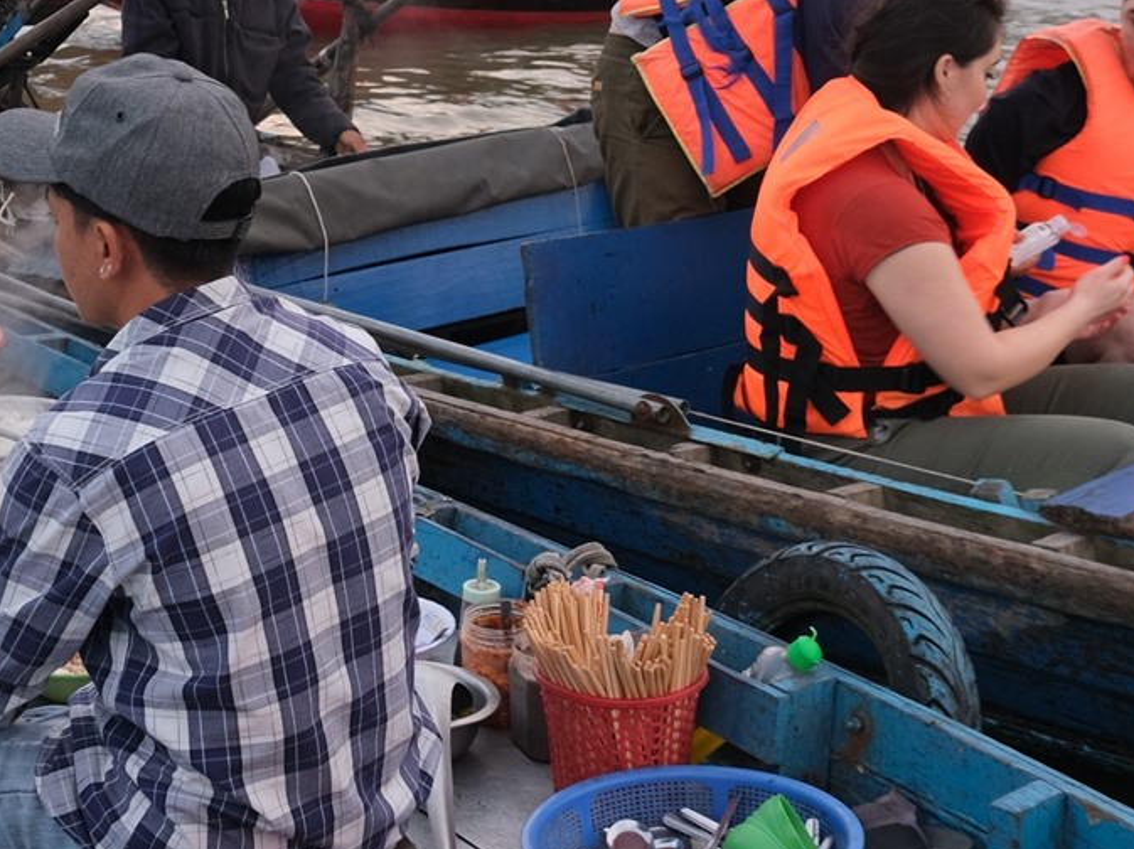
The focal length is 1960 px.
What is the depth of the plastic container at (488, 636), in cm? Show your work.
Edges: (484, 564), (484, 681)
Physical size: about 21.1 cm
Size in pixels = 681 - 564 = 117 px
Distance from the camera = focal length * physical size / size in pixels = 1960 * 21.1 / 117 = 353.5 cm
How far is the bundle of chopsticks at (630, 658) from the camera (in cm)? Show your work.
Edges: (524, 619), (714, 648)
Physical size: about 31.1 cm
Size in pixels = sqrt((714 - 524)^2 + (648 - 619)^2) = 192 px
Distance from the camera = focal length * physical size / size in pixels = 1960 * 31.1 / 192 = 317.5 cm
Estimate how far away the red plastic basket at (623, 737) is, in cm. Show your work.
Edges: (539, 681), (707, 681)
Physical size: about 27.3 cm
Size in pixels = 707 - 539 = 168 px
Distance from the camera = focal length * physical size / size in pixels = 1960 * 27.3 / 168 = 318.5 cm
